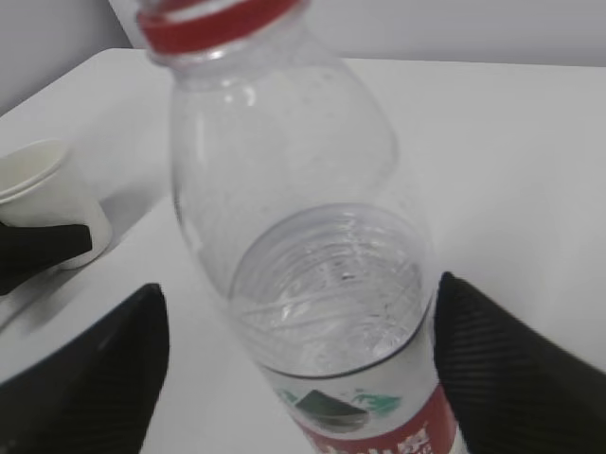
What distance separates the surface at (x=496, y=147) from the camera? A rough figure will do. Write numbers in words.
Three hundred fifty-five millimetres
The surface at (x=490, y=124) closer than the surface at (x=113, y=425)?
No
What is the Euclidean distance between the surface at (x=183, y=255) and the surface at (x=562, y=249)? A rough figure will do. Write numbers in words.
Two hundred sixty-five millimetres
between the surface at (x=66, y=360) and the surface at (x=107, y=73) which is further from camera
The surface at (x=107, y=73)
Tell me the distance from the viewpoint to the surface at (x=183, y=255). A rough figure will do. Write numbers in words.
Three hundred sixty-eight millimetres
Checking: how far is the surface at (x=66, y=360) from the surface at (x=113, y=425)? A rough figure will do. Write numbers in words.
Seventeen millimetres
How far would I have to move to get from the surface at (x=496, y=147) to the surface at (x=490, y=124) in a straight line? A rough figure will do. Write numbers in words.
Thirty millimetres
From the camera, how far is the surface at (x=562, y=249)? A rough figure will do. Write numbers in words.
Two hundred seventy-four millimetres
